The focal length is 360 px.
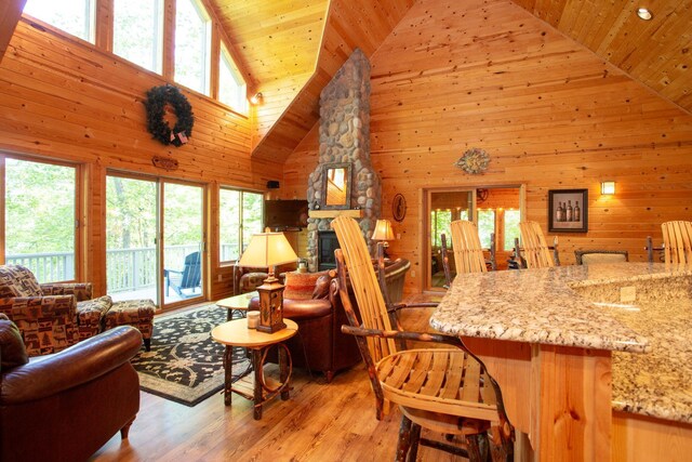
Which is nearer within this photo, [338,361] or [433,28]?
[338,361]

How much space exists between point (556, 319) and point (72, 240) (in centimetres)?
525

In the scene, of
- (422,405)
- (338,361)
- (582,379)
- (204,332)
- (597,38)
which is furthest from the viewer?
(597,38)

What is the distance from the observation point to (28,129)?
3.86 m

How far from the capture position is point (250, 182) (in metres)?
7.07

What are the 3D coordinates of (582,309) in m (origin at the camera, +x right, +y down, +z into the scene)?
(0.50, 0.17, 0.77)

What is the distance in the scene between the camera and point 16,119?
3.76 metres

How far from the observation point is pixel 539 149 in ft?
19.7

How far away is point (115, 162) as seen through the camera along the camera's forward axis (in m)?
4.67

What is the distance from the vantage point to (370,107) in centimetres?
713

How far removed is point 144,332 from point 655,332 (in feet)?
12.9

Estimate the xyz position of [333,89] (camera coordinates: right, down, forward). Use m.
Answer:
(-0.24, -2.69, 6.85)

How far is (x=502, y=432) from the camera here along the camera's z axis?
37.1 inches

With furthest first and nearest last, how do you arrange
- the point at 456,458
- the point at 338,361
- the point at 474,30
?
the point at 474,30, the point at 338,361, the point at 456,458

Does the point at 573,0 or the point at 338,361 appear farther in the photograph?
the point at 573,0

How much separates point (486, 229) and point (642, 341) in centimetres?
805

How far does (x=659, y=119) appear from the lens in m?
5.41

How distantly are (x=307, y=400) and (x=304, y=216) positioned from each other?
505 cm

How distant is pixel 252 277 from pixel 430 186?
3581mm

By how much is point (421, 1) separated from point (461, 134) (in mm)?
2610

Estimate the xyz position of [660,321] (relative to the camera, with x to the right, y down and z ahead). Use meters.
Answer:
(1.02, 0.29, 1.17)

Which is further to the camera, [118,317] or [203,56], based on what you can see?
[203,56]

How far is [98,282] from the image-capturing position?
453 centimetres
